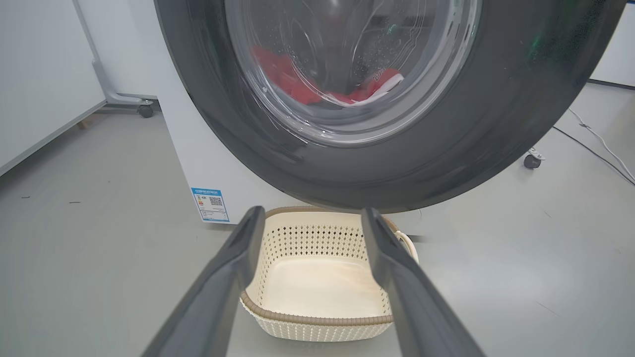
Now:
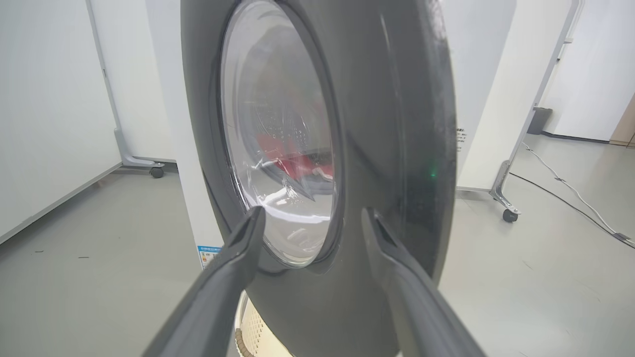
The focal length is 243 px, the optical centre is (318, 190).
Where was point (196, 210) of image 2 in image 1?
[184, 146]
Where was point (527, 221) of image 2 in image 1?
[548, 168]
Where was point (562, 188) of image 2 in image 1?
[587, 135]
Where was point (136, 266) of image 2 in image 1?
[129, 211]
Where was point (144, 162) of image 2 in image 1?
[130, 99]
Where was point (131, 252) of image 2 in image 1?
[123, 196]
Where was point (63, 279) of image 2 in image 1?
[52, 225]
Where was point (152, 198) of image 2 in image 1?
[142, 139]
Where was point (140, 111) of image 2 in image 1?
[117, 38]
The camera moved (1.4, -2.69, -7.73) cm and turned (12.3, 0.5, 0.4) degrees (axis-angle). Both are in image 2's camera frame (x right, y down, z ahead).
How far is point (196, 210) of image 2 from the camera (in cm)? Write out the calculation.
Same point in image 1: (184, 146)
Lens distortion: small
Without the rotation = (184, 146) rotated by (-12.3, -0.5, -0.4) degrees = (183, 199)
Parallax in x = 183 - 196 = -13 px
Pixels from centre = 183 - 318 = -135 px
Depth = (focal length * move right - pixels from centre * move ahead) / parallax = (243 * 1.4 - (-135) * (-7.73)) / (-13) = (340.2 - 1043.55) / (-13) = -703.35 / (-13) = 54.1 cm
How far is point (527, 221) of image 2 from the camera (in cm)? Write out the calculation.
Same point in image 1: (548, 168)
Lens distortion: too large to triangulate
Depth: about 103.4 cm
